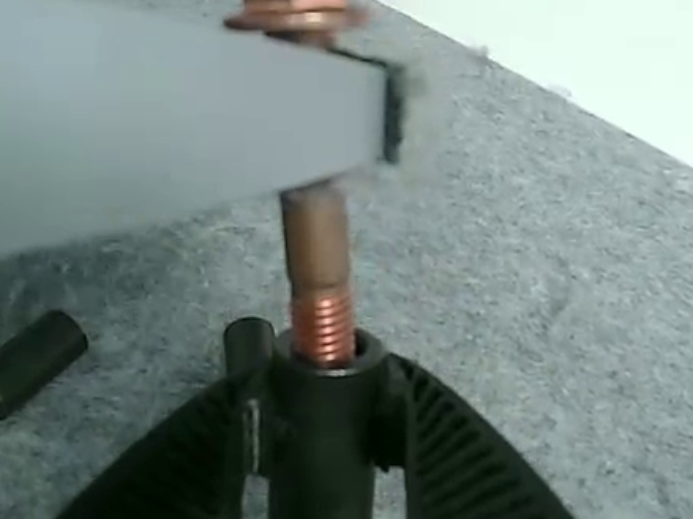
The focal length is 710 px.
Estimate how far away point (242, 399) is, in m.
0.105
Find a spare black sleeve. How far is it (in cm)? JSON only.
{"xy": [24, 366], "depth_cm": 21.6}
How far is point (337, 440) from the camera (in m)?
0.107
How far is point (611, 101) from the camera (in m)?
0.455
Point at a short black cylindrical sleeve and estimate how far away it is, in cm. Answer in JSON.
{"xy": [316, 451], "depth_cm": 10.7}
